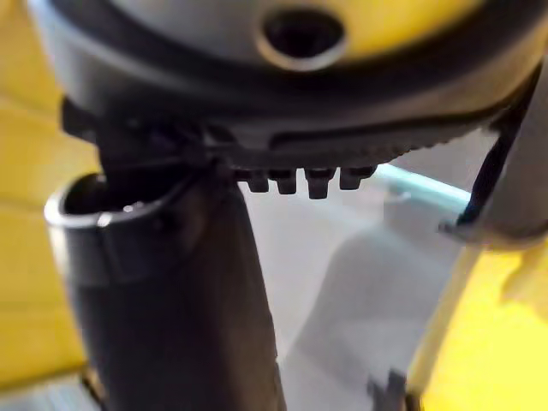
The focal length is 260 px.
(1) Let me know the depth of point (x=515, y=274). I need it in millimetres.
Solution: about 158mm
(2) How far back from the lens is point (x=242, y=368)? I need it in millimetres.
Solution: about 70mm
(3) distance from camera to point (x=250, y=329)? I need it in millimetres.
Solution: about 72mm
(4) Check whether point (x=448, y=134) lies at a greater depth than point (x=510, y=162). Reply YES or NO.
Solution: NO
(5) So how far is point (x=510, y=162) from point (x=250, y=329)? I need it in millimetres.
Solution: about 154mm
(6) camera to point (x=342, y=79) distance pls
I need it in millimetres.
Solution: about 49mm
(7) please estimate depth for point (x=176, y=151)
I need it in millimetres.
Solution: about 56mm
